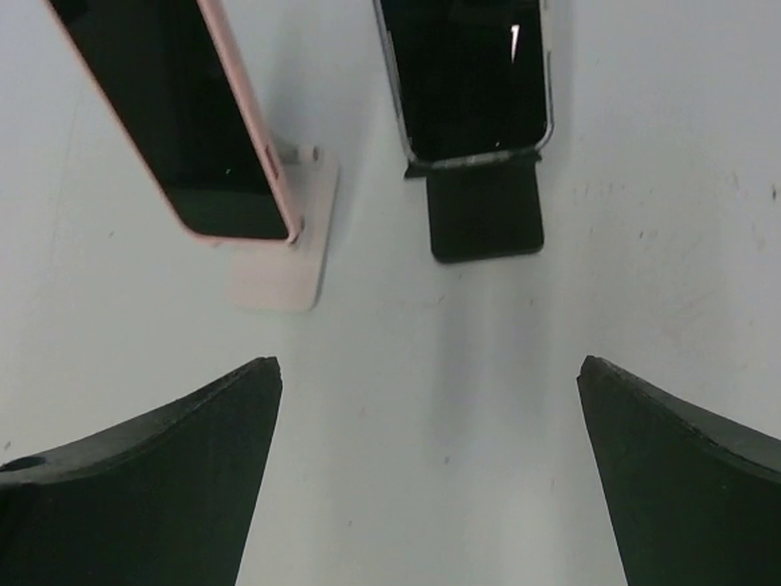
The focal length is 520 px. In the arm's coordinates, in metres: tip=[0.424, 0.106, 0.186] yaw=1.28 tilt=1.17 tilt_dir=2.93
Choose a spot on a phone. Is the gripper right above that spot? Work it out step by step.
Phone: at (157, 47)
Where the gripper would land: (488, 415)
Offset right in the image ~ -0.117 m
Offset up in the image ~ 0.143 m
Image right, in the arm's axes = (cos(yaw), sin(yaw)) = (cos(1.28), sin(1.28)) = (0.287, 0.958)
Image up, in the arm's axes = (-sin(yaw), cos(yaw)) = (-0.958, 0.287)
Move = offset right * image right + offset up * image up = -0.117 * (0.287, 0.958) + 0.143 * (-0.958, 0.287) = (-0.171, -0.071) m
Goal = tip + move = (0.424, 0.106) + (-0.171, -0.071) = (0.253, 0.035) m
Distance to move = sqrt((-0.171)**2 + (-0.071)**2) = 0.185 m
Lined up (within 0.02 m)? 0.185 >= 0.02, so no
